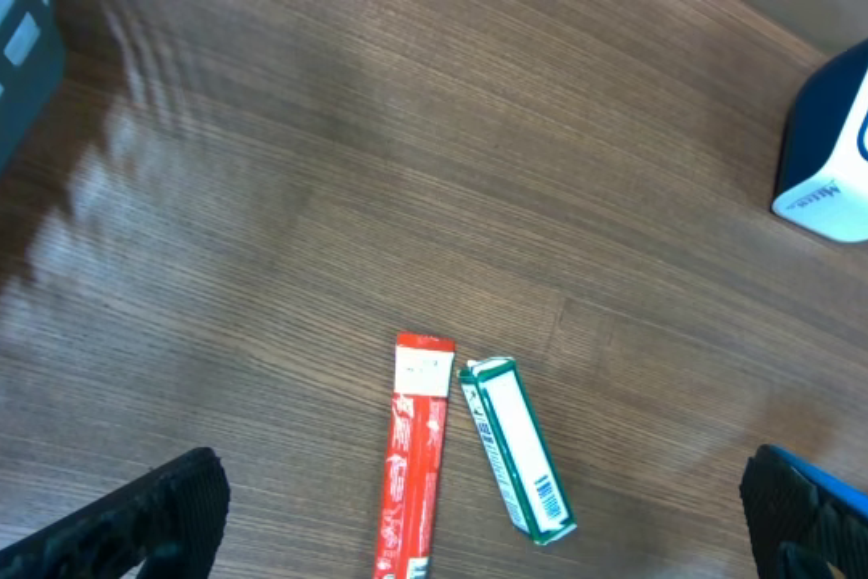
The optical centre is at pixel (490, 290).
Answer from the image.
What translation, in metres, carries the fingertip point onto the red packet? Express it along the camera axes: x right, y down, z forward.

(-0.034, 0.001, 0.194)

